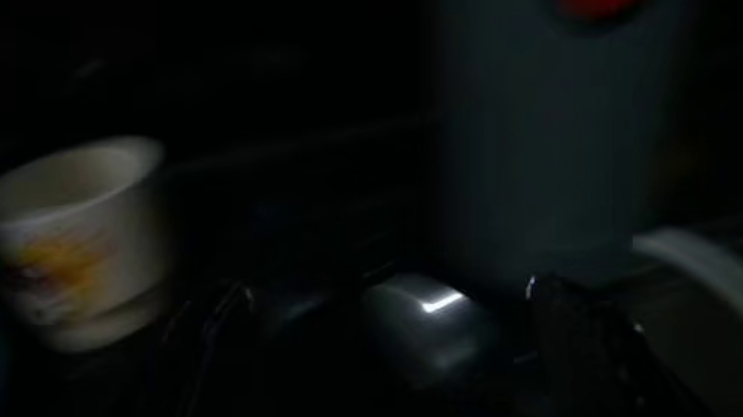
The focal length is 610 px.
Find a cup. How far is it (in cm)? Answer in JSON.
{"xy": [70, 219], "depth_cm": 27.3}
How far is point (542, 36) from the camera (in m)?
0.254
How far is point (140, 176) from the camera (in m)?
0.294
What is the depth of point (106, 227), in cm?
28.3
